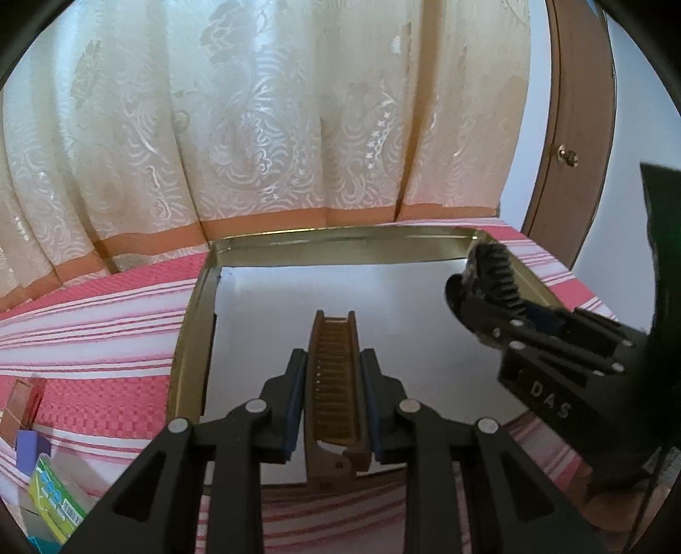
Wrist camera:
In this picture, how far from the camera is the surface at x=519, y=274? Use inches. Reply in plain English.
Looks like 8.4 inches.
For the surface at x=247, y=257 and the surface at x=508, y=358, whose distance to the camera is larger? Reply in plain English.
The surface at x=247, y=257 is further away.
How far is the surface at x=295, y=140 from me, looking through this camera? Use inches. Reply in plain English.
It's about 9.6 inches away.
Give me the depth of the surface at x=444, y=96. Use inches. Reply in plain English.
Roughly 9.3 inches from the viewpoint.
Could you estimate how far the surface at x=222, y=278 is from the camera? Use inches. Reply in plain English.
Roughly 8.8 inches.
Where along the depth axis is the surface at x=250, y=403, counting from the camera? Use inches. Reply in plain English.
Estimated at 3.0 inches.
